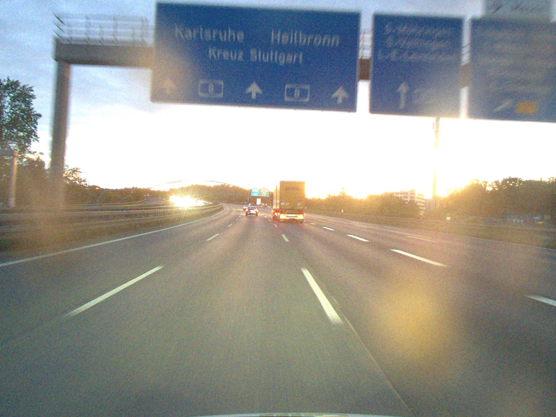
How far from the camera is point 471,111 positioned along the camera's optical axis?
24.2 meters

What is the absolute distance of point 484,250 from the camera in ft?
70.7

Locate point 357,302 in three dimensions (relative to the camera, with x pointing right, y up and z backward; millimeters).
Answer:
(1300, -1465, -9206)

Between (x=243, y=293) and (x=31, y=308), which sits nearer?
(x=31, y=308)

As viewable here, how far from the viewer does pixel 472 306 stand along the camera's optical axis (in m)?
8.88

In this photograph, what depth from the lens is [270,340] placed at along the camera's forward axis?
6.60 meters

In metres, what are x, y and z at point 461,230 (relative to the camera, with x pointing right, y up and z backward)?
(11.62, -1.33, -35.69)

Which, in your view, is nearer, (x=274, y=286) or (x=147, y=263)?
(x=274, y=286)

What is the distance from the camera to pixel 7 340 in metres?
6.41

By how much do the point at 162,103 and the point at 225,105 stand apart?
2.76m

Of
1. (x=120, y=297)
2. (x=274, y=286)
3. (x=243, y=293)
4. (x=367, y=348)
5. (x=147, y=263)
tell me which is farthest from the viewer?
(x=147, y=263)

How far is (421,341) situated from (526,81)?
68.7ft

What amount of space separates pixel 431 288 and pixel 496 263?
645cm

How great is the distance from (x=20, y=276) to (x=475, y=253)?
14564 mm

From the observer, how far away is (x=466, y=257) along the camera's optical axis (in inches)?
706

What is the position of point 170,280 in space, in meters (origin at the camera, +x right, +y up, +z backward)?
(-2.27, -1.45, -11.87)

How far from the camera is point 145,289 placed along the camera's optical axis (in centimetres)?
1036

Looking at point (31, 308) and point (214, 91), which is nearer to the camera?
point (31, 308)

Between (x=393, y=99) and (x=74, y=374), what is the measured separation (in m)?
21.2

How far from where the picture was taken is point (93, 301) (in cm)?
902

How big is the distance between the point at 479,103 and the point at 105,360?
22.1 meters

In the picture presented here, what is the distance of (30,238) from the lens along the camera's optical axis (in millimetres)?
19919

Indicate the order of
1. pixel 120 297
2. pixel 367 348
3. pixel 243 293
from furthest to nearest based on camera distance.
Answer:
pixel 243 293, pixel 120 297, pixel 367 348
